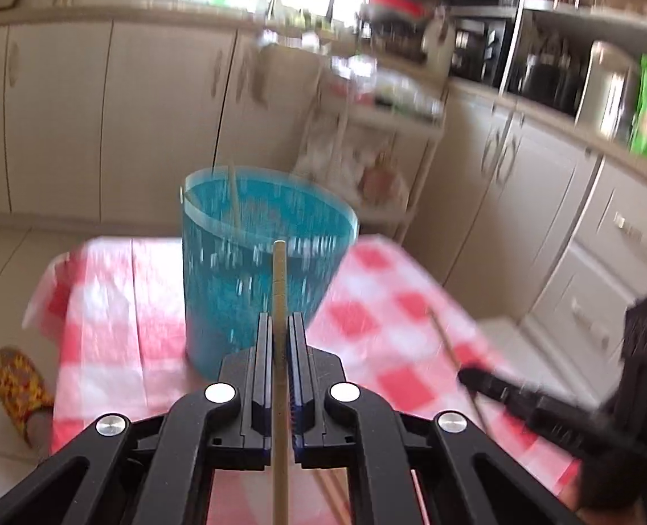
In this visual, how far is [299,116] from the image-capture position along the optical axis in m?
1.02

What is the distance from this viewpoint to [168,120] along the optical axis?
90.8 centimetres

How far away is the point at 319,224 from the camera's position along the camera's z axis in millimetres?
304

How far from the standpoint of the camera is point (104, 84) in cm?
77.3

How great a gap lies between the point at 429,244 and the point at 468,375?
1048mm

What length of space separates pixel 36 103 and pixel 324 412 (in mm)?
1178

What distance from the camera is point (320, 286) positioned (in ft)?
0.82

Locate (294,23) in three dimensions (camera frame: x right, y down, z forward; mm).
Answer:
(-69, -775, 949)

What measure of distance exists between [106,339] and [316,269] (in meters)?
0.21

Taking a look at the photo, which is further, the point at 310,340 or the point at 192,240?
the point at 310,340

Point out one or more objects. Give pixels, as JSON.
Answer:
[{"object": "blue basket", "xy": [265, 257]}]

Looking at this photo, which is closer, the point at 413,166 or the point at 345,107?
the point at 345,107

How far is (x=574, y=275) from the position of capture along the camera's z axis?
0.70 meters

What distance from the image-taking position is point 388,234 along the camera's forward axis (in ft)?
3.86

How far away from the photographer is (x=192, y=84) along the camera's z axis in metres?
0.87

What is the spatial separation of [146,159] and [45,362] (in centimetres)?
67.5

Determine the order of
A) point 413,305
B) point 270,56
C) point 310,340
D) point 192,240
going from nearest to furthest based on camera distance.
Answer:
point 192,240
point 310,340
point 413,305
point 270,56

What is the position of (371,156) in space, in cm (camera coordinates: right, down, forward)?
(13.1, -27.7, 89.6)
